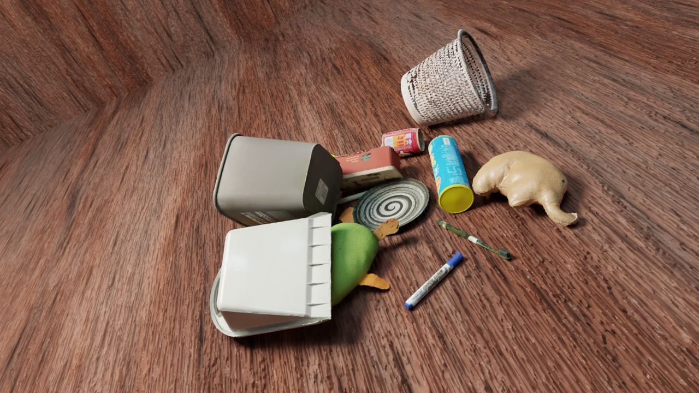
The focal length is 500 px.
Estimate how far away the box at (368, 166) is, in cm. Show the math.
Edges: (342, 177), (400, 163)
Actual size across the view ≈ 14.5 cm
Size in pixels = √((400 - 342)² + (177 - 163)²) = 60 px
Depth = focal length · actual size / size in pixels = 500 · 14.5 / 60 = 120.8 cm
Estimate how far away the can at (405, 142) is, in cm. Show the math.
Edges: (380, 146), (423, 137)
Actual size across the view ≈ 11.0 cm
Size in pixels = √((423 - 380)² + (146 - 137)²) = 44 px
Depth = focal length · actual size / size in pixels = 500 · 11.0 / 44 = 125.0 cm
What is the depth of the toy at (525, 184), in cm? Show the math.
Edges: (473, 177), (578, 216)
Actual size across the view ≈ 21.6 cm
Size in pixels = √((578 - 473)² + (216 - 177)²) = 112 px
Depth = focal length · actual size / size in pixels = 500 · 21.6 / 112 = 96.4 cm
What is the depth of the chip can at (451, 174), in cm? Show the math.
Edges: (443, 135), (459, 213)
Actual size across the view ≈ 17.5 cm
Size in pixels = √((459 - 443)² + (213 - 135)²) = 80 px
Depth = focal length · actual size / size in pixels = 500 · 17.5 / 80 = 109.4 cm
